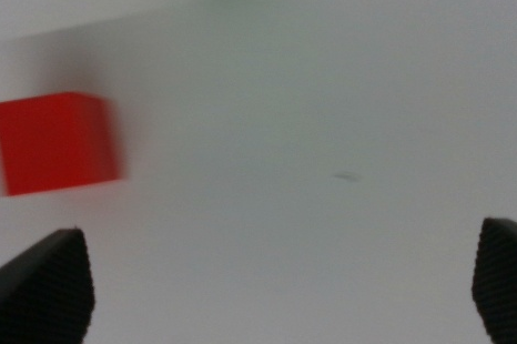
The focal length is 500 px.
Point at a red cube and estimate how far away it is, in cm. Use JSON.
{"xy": [56, 143], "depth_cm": 25.8}
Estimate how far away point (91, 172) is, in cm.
25.9
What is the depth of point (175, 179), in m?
0.307
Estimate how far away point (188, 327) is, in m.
0.304
